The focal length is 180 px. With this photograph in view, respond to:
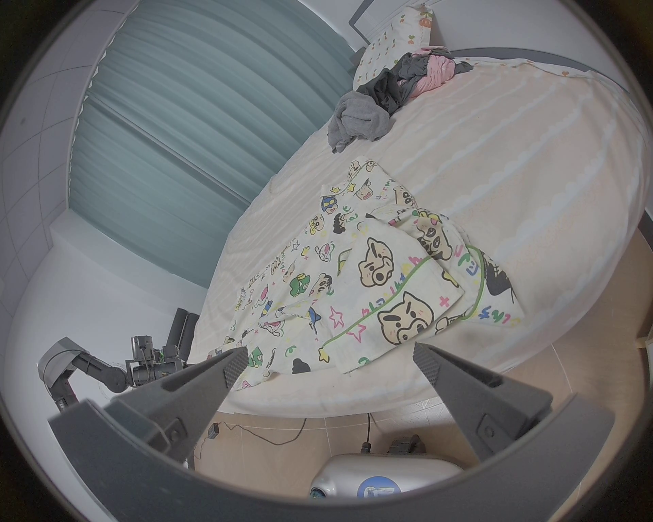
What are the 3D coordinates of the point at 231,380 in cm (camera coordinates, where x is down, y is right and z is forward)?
(5.9, -4.7, 7.0)

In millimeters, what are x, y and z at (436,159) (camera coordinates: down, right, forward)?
(-163, 176, 228)

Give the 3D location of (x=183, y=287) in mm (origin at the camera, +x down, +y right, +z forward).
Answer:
(371, -2049, 2079)

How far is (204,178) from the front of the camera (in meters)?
1.383

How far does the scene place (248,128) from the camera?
119.6 centimetres

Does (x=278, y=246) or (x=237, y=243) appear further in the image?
(x=237, y=243)

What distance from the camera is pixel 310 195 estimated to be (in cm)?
51.2

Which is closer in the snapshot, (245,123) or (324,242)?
(324,242)

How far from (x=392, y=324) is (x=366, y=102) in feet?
1.681

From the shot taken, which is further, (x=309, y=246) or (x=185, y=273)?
(x=185, y=273)

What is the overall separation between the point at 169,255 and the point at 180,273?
343mm

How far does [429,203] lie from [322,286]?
7.74 inches

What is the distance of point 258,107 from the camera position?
109.6cm

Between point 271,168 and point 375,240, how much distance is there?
164.4 centimetres

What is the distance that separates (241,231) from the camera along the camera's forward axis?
110.3 cm

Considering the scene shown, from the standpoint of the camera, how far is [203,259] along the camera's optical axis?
1995 mm

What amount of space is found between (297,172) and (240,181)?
107.3 cm

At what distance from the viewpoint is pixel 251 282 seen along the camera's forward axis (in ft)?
1.632

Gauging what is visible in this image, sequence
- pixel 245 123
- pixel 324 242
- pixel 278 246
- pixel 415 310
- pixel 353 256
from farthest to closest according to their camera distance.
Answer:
pixel 245 123 → pixel 278 246 → pixel 324 242 → pixel 353 256 → pixel 415 310

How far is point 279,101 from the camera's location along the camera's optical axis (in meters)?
1.097

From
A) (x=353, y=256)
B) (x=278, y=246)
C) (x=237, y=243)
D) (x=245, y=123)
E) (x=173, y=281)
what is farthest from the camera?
(x=173, y=281)

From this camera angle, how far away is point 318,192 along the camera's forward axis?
0.472m

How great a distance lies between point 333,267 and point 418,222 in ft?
0.504
